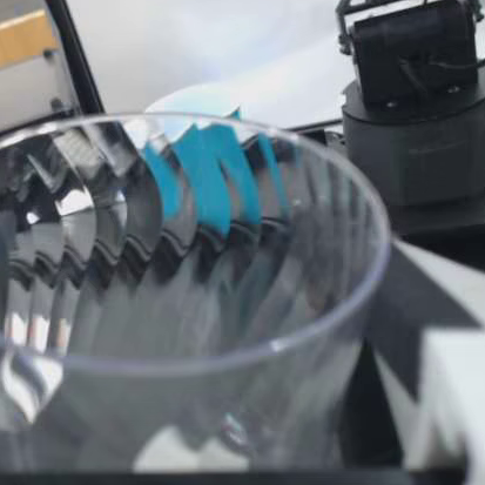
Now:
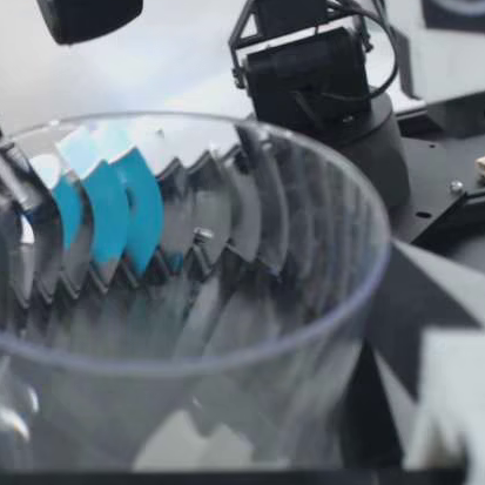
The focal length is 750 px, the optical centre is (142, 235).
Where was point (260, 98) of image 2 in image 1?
[365, 65]
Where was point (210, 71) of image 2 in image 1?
[303, 41]
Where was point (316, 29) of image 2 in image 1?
out of view
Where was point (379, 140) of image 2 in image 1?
[484, 112]
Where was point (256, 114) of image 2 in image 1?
[360, 81]
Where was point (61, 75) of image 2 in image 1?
[157, 41]
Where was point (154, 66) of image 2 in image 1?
[248, 35]
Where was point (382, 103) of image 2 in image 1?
out of view
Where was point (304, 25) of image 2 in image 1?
out of view
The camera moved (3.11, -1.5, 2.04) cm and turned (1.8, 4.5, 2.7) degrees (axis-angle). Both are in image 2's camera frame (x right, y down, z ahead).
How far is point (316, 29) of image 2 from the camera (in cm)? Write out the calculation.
Match in image 1: out of view, so can't triangulate
Estimated depth ~ 57.8 cm
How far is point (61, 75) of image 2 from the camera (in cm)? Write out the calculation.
Match in image 1: (157, 41)
Lens distortion: small
Without the rotation = (157, 41) rotated by (-1.8, -4.5, -2.7) degrees = (90, 66)
Disparity in x = 90 - 61 = 29 px
Pixels from centre = 90 - 142 = -52 px
Depth = (focal length * move right - pixels from centre * move ahead) / disparity = (750 * 3.11 - (-52) * 2.04) / 29 = (2332.5 - (-106.08)) / 29 = 2438.58 / 29 = 84.1 cm
